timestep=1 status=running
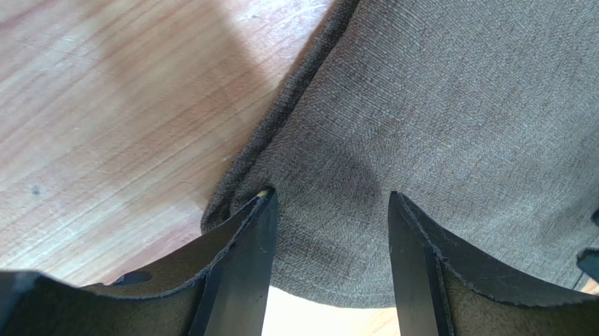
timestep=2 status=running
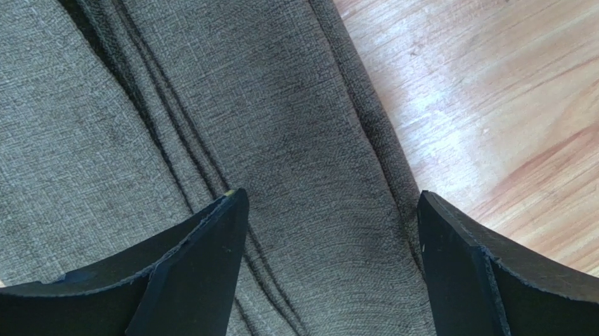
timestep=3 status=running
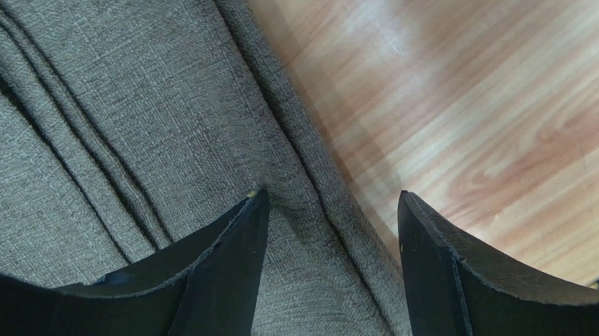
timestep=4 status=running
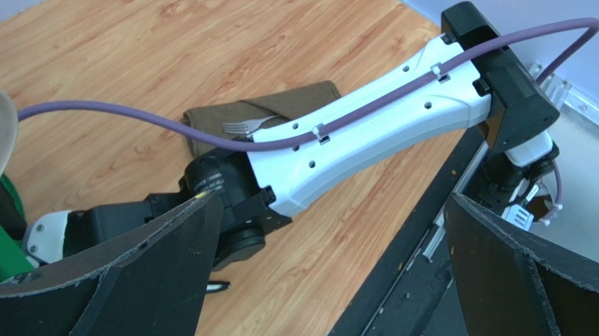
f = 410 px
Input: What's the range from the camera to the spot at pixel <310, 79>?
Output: 71.9 centimeters
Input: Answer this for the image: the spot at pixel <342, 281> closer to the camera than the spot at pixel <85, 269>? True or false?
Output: false
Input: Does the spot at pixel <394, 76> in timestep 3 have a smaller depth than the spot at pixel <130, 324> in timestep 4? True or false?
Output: false
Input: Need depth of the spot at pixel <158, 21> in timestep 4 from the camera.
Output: 73.6 centimeters
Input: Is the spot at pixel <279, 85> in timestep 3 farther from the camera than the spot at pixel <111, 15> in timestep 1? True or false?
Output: true
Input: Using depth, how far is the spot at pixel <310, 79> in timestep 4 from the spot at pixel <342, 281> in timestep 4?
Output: 34.9 centimeters
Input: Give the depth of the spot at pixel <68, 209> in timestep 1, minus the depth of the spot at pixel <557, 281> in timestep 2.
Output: 6.8 centimeters
